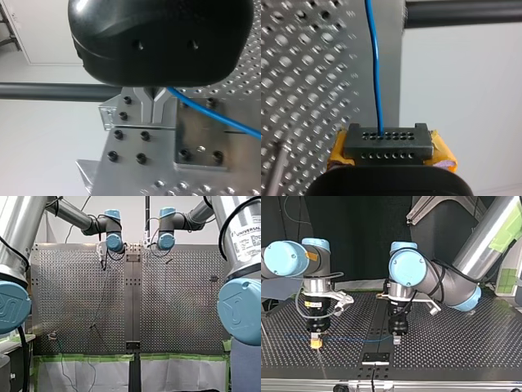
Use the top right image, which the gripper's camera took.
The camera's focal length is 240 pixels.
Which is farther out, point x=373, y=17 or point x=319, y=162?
Point x=319, y=162 is further.
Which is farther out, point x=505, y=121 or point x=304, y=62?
Point x=505, y=121 is further.
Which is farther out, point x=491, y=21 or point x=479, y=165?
Point x=479, y=165 is further.
